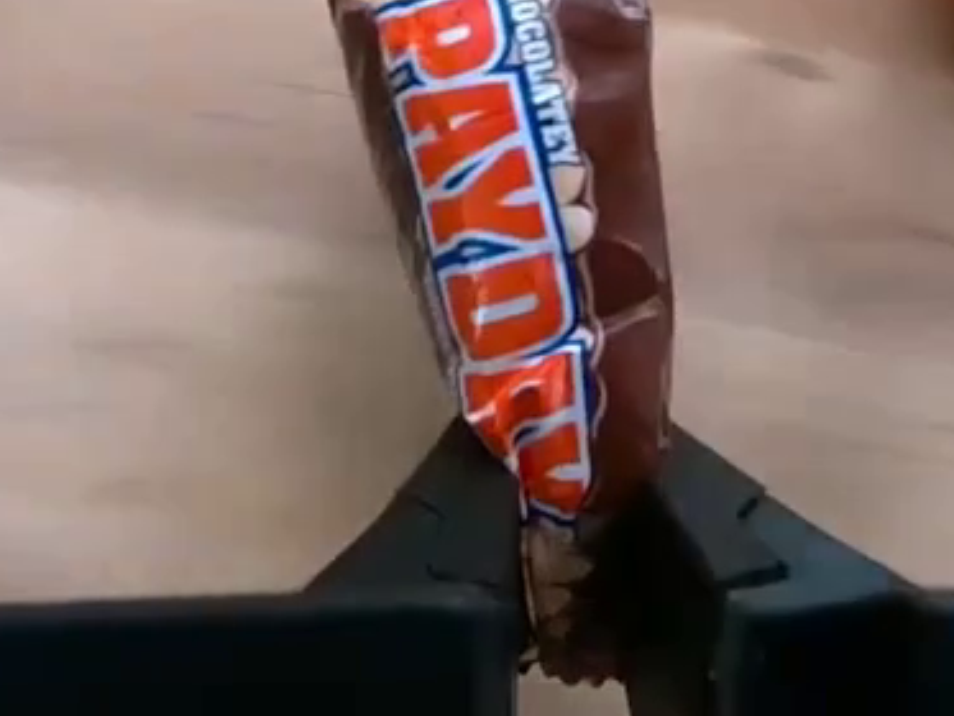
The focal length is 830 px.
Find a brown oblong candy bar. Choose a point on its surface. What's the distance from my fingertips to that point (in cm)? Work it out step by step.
Where the fingertips would meet: at (574, 426), depth ≈ 10.9 cm
Brown oblong candy bar: at (497, 44), depth ≈ 7.6 cm
Ahead = object depth − fingertip depth = 7.6 − 10.9 = -3.3 cm
Right of the fingertips ≈ -1.0 cm
Down from the fingertips ≈ -4.1 cm
Distance = √(ahead² + right² + down²) = √((-3.3)² + (-1.0)² + (-4.1)²) = 5.4 cm
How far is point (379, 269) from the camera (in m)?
0.131
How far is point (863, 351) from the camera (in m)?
0.130
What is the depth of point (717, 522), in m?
0.069
